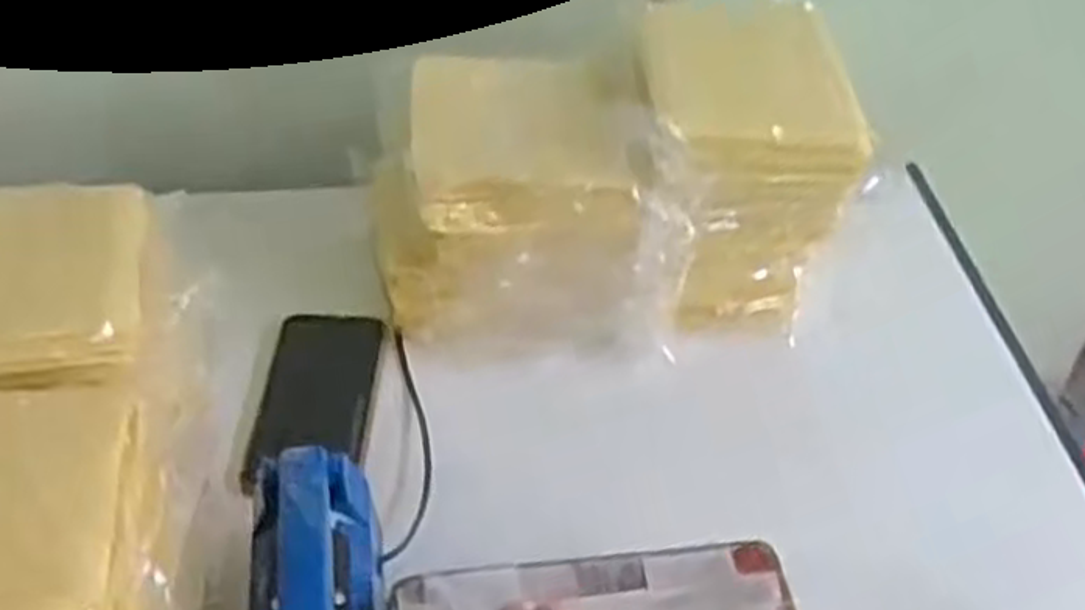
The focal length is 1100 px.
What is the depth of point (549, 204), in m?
0.701
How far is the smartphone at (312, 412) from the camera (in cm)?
76.1
